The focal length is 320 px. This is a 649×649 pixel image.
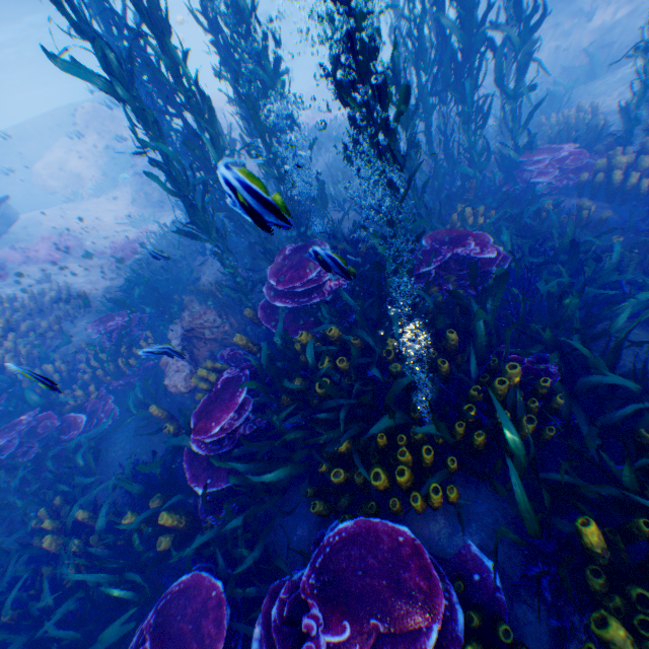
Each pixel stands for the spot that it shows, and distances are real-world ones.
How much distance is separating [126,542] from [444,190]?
30.3 ft

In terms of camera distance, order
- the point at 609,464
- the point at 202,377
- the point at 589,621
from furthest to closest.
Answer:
the point at 202,377 > the point at 609,464 > the point at 589,621

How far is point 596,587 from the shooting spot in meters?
2.29

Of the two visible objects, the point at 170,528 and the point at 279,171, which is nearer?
the point at 170,528

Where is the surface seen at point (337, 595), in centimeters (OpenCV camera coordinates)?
(10, 204, 244)

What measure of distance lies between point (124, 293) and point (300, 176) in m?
6.82

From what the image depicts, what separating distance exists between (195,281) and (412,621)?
31.1ft

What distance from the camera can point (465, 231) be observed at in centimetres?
491

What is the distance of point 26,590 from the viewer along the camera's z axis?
439cm

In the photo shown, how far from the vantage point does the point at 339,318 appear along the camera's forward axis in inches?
190

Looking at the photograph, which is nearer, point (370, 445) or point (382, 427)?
point (382, 427)

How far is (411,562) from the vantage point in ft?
8.13

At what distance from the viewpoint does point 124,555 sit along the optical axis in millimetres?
4539

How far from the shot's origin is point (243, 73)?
18.9ft

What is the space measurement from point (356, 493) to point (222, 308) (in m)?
4.55

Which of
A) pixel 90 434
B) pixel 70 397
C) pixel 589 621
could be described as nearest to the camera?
pixel 589 621

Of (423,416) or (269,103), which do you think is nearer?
(423,416)

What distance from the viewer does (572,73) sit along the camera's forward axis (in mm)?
12586

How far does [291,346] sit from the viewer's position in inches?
166

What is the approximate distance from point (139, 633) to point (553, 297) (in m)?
6.15

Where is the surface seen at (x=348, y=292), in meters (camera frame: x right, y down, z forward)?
(0.38, -0.50, 5.12)

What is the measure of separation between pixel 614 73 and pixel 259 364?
563 inches

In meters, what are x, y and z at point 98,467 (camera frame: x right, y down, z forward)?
(-4.08, 2.59, 5.87)
